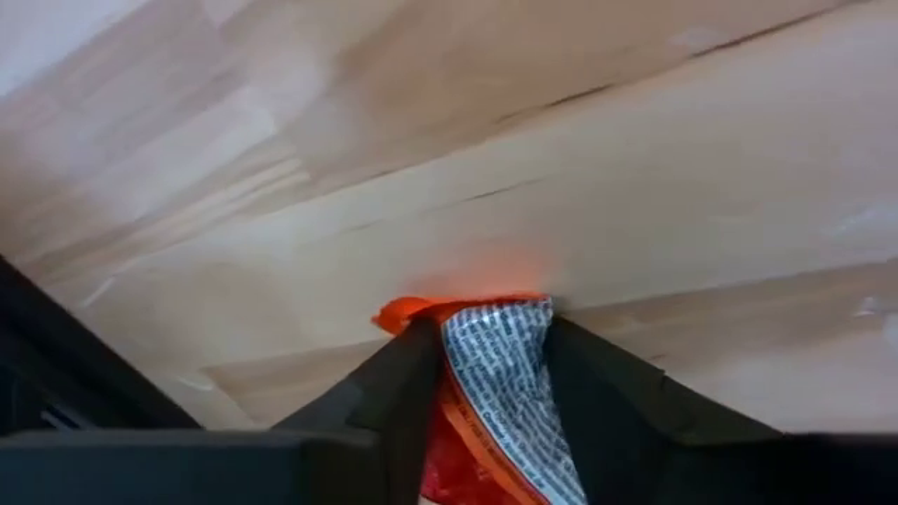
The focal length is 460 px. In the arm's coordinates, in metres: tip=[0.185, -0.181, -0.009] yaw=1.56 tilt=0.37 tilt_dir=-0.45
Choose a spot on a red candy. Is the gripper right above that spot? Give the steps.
Red candy: pixel (490, 407)
Going straight down, the gripper lands at: (494, 336)
Error right in the picture ≈ 0.000 m
Error up in the picture ≈ -0.004 m
Picture right, in the arm's axes = (cos(yaw), sin(yaw)) = (cos(1.56), sin(1.56)) = (0.011, 1.000)
Picture up, in the arm's axes = (-sin(yaw), cos(yaw)) = (-1.000, 0.011)
Move = error right * picture right + error up * picture up = 0.000 * (0.011, 1.000) + (-0.004) * (-1.000, 0.011) = (0.004, 0.000) m
Target = tip + move = (0.185, -0.181) + (0.004, 0.000) = (0.189, -0.181) m
Distance to move = sqrt(0.004^2 + 0.000^2) = 0.004 m
Lined up (within 0.02 m)? 0.004 < 0.02, so yes
